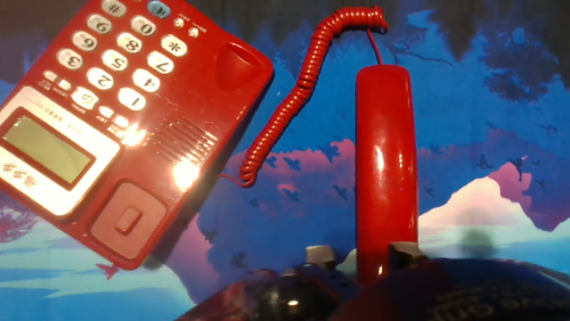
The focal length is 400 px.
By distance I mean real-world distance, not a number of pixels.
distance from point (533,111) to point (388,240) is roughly 7.0 in
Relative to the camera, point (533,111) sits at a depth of 14.0 in.
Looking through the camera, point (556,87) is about 14.0 in away.
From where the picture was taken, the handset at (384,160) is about 12.6 in away.
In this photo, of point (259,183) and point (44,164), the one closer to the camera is point (44,164).
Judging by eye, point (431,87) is 14.2 in from the camera.
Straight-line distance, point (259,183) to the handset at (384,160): 4.4 in.
